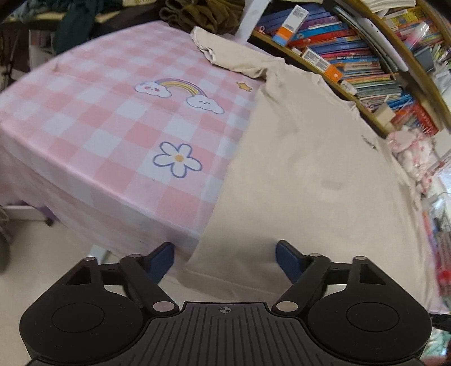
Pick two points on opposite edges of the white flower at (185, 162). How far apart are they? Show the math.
True size ~ 3.7 cm
Opposite edges: (160, 147), (199, 171)
Size in pixels = sqrt((199 - 160)**2 + (171 - 147)**2) = 46 px
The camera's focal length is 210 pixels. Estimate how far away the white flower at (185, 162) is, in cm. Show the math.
Distance from the camera = focal length * true size / size in pixels = 210 * 3.7 / 46 = 16.9 cm
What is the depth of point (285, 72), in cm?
41.8
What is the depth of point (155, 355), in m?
0.04
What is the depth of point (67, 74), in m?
0.16
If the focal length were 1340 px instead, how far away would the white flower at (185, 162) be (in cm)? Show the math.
Distance from the camera = focal length * true size / size in pixels = 1340 * 3.7 / 46 = 107.8 cm
